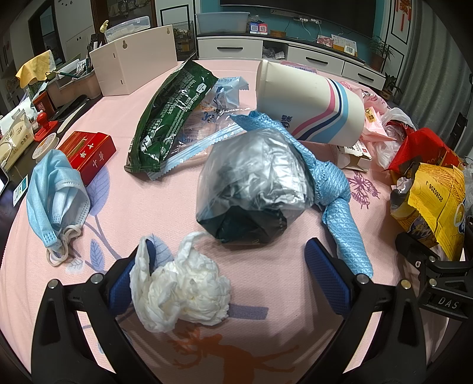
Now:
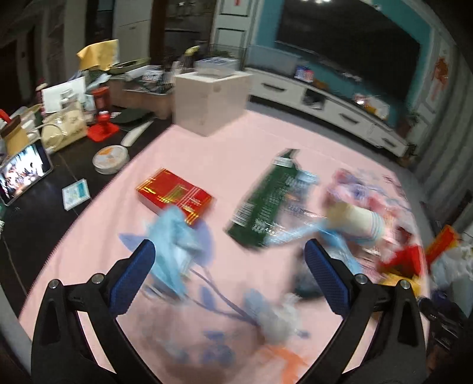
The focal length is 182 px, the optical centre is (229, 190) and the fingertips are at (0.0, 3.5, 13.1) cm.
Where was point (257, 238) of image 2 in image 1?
[152, 161]
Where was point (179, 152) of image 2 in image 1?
[100, 116]
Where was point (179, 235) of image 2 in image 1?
[57, 178]
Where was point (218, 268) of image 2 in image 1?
[109, 212]
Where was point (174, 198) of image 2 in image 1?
[76, 151]
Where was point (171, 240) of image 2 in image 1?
[46, 185]
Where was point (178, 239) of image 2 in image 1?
[55, 183]
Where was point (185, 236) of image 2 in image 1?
[61, 177]
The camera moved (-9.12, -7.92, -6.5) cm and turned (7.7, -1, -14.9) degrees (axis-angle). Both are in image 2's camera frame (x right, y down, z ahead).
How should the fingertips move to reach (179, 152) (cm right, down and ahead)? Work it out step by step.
Same point in image 1: (100, 116)
Lens distortion: too large to triangulate
Depth by eye ≈ 32.7 cm
Right of the camera ≈ -9.3 cm
Down from the camera ≈ -7.1 cm
Offset = (right, down, depth) - fingertips = (-9.3, -7.1, 32.7) - (0.0, 3.5, 13.1) = (-9.3, -10.6, 19.6) cm
Would the fingertips close on that exact spot? no
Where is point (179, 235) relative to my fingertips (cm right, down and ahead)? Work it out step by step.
Same point in image 1: (57, 178)
Lens distortion: too large to triangulate
Depth by eye ≈ 17.1 cm
Right of the camera ≈ -4.9 cm
Down from the camera ≈ 4.4 cm
Offset = (right, down, depth) - fingertips = (-4.9, 4.4, 17.1) - (0.0, 3.5, 13.1) = (-4.9, 0.9, 4.0) cm
Would the fingertips close on that exact spot? no
